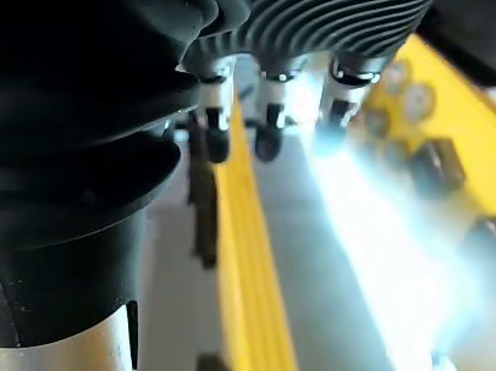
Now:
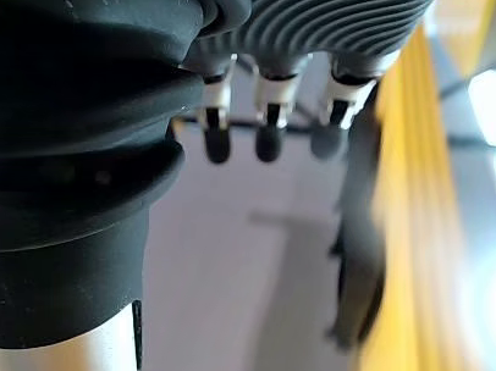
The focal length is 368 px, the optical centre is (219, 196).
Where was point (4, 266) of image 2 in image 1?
on the gripper
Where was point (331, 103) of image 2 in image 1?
on the gripper
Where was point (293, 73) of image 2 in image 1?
on the gripper
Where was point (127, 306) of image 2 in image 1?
on the gripper
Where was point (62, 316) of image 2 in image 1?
on the gripper
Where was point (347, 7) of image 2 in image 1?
on the gripper
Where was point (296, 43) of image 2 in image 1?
on the gripper
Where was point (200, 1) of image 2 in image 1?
on the gripper
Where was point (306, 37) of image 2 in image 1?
on the gripper
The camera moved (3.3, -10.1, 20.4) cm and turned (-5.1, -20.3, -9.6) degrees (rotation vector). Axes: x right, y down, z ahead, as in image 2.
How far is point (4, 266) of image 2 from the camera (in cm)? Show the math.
Match in image 1: it moves with the camera, so can't triangulate
Depth by eye ≈ 6.7 cm
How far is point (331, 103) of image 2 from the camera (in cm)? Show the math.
Match in image 1: it moves with the camera, so can't triangulate
Depth by eye ≈ 16.7 cm
